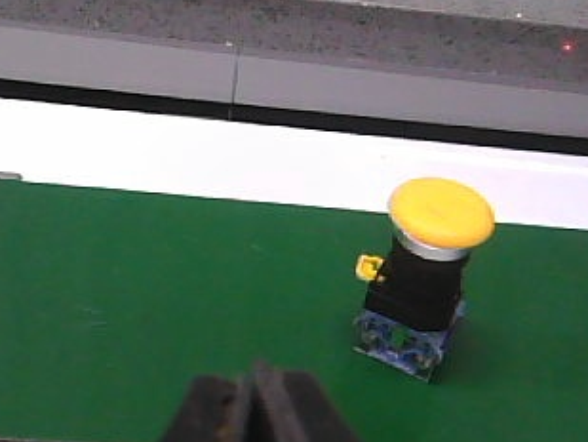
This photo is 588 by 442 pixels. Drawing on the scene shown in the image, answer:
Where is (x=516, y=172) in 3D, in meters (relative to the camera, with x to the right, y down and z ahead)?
(0.146, -0.032, 0.622)

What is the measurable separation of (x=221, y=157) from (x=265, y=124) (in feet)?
0.193

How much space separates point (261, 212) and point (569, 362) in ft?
0.492

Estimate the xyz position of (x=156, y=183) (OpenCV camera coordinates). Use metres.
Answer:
(-0.083, -0.022, 0.561)

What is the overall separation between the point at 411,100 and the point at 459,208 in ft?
1.010

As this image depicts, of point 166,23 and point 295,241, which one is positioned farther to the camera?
point 166,23

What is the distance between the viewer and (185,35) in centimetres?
58.4

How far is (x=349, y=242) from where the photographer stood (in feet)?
1.409

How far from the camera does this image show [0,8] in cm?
57.2

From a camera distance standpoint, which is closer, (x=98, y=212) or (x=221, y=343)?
(x=221, y=343)

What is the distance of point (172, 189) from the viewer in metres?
0.558

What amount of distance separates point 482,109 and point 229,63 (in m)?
0.173

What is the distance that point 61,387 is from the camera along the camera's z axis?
341 millimetres

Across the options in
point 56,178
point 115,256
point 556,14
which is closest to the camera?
point 115,256

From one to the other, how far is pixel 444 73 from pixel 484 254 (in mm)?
200

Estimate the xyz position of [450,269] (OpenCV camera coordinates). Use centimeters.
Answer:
(5.5, 1.7, 33.6)

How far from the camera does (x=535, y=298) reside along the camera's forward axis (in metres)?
0.417

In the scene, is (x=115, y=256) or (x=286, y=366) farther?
(x=115, y=256)

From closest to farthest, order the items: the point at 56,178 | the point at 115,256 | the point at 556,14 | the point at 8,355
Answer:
the point at 8,355, the point at 115,256, the point at 56,178, the point at 556,14

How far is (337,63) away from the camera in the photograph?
602 mm

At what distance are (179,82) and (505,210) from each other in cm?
22.6

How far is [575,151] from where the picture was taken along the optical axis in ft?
2.144

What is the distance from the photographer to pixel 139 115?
0.617 metres
